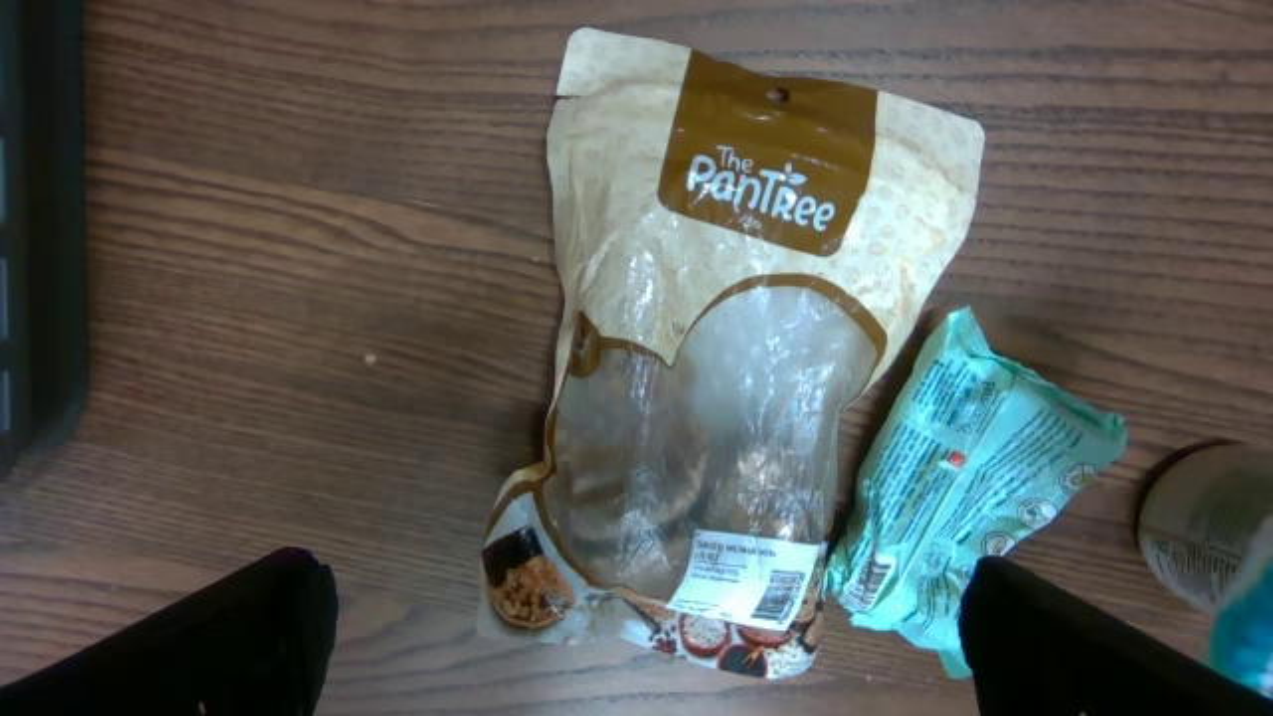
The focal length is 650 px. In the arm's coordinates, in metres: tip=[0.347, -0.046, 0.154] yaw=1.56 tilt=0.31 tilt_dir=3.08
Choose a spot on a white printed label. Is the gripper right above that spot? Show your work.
White printed label: at (748, 573)
Going straight down, the gripper lands at: (630, 407)
Offset right in the image: about 0.043 m
Offset up in the image: about -0.061 m
Image right, in the arm's axes = (cos(yaw), sin(yaw)) = (cos(1.56), sin(1.56)) = (0.011, 1.000)
Image up, in the arm's axes = (-sin(yaw), cos(yaw)) = (-1.000, 0.011)
Move = offset right * image right + offset up * image up = 0.043 * (0.011, 1.000) + (-0.061) * (-1.000, 0.011) = (0.061, 0.042) m
Goal = tip + move = (0.347, -0.046) + (0.061, 0.042) = (0.408, -0.004) m
Distance to move = sqrt(0.061^2 + 0.042^2) = 0.074 m
Lined up (within 0.02 m)? 0.074 >= 0.02, so no
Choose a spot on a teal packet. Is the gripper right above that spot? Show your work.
Teal packet: at (991, 446)
Going straight down, the gripper lands at: (630, 407)
Offset right in the image: about 0.127 m
Offset up in the image: about -0.015 m
Image right, in the arm's axes = (cos(yaw), sin(yaw)) = (cos(1.56), sin(1.56)) = (0.011, 1.000)
Image up, in the arm's axes = (-sin(yaw), cos(yaw)) = (-1.000, 0.011)
Move = offset right * image right + offset up * image up = 0.127 * (0.011, 1.000) + (-0.015) * (-1.000, 0.011) = (0.016, 0.127) m
Goal = tip + move = (0.347, -0.046) + (0.016, 0.127) = (0.363, 0.081) m
Distance to move = sqrt(0.016^2 + 0.127^2) = 0.128 m
Lined up (within 0.02 m)? 0.128 >= 0.02, so no
